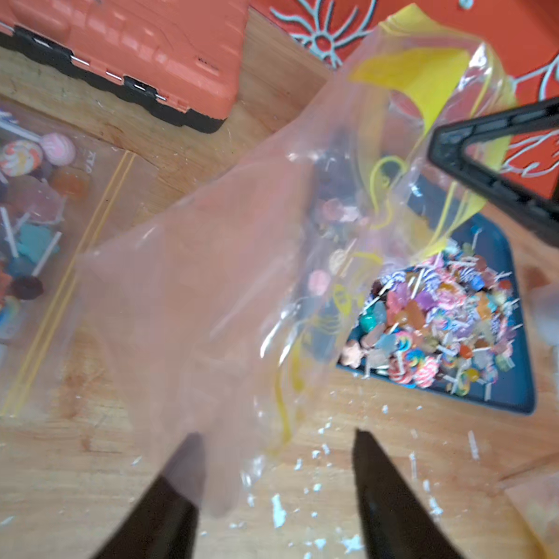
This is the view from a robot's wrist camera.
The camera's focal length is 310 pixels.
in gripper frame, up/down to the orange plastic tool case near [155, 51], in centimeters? Looking through the wrist camera, the vertical separation between the gripper's forward line and the orange plastic tool case near [155, 51] is 11.8 centimeters up.
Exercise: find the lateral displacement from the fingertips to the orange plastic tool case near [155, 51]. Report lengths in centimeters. The left/right displacement of the orange plastic tool case near [155, 51] relative to the tool tip is 8.6 centimeters left.
